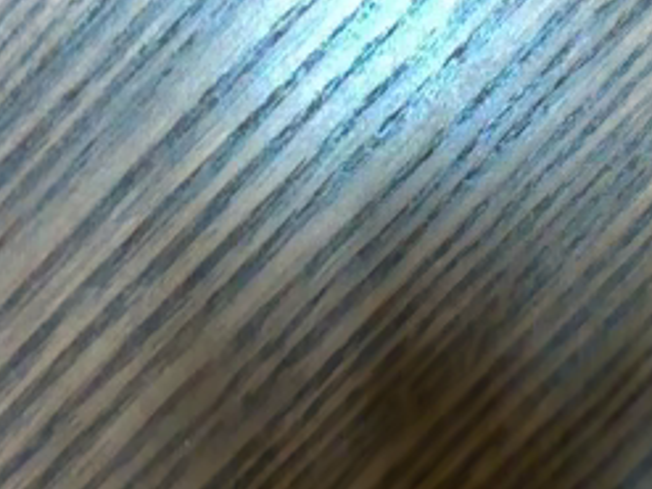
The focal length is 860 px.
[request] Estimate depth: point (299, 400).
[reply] 3.8 inches.
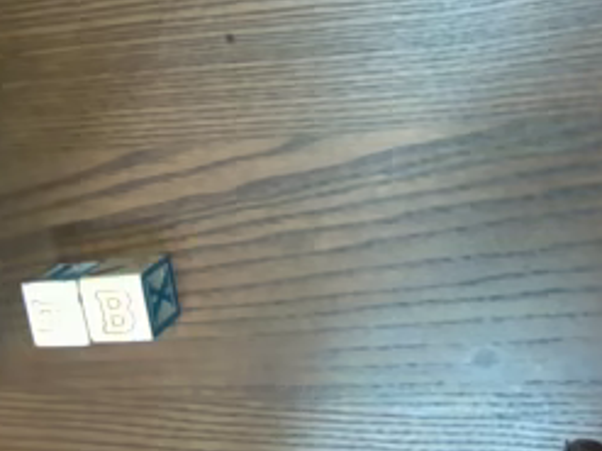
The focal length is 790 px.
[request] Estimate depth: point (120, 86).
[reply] 13.3 inches.
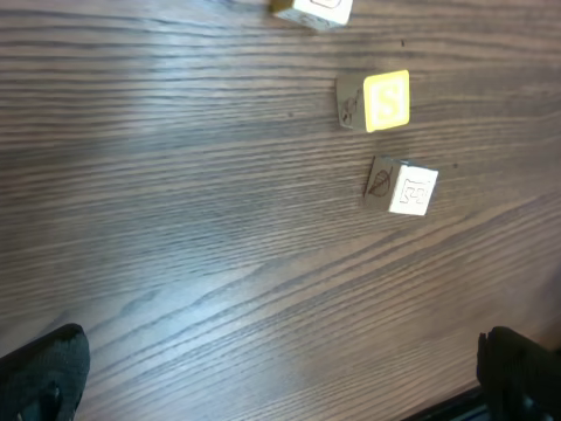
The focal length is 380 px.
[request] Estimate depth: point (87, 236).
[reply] 8.0 inches.
